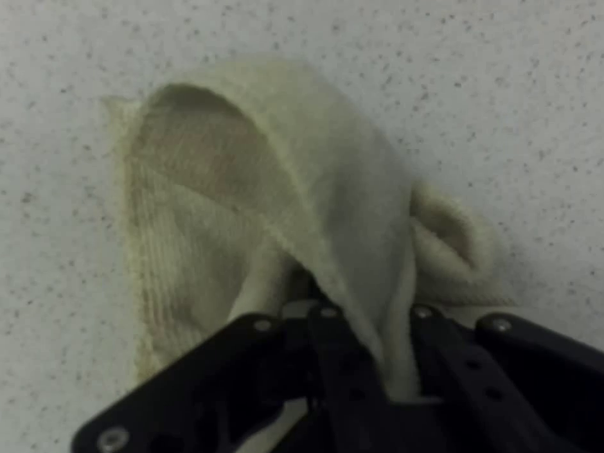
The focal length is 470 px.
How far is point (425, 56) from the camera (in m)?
0.17
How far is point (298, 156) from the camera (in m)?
0.13
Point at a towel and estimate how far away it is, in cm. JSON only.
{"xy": [274, 196], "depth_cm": 14.2}
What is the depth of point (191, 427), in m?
0.09
